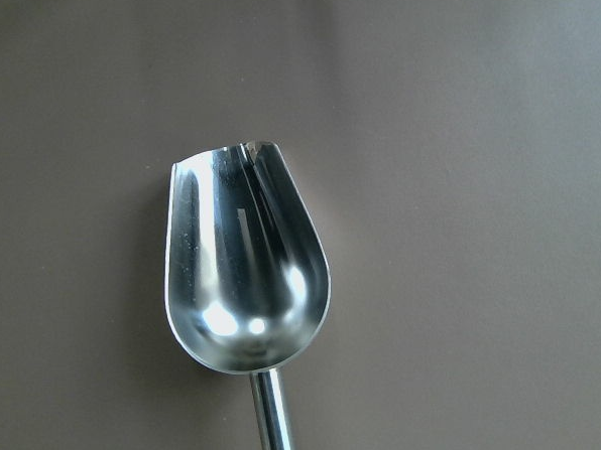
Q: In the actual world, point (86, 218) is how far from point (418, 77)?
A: approx 24.7 cm
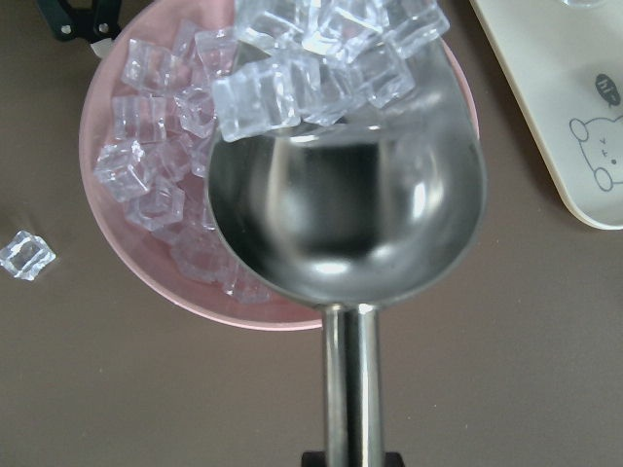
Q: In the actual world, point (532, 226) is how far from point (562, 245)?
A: approx 2.4 cm
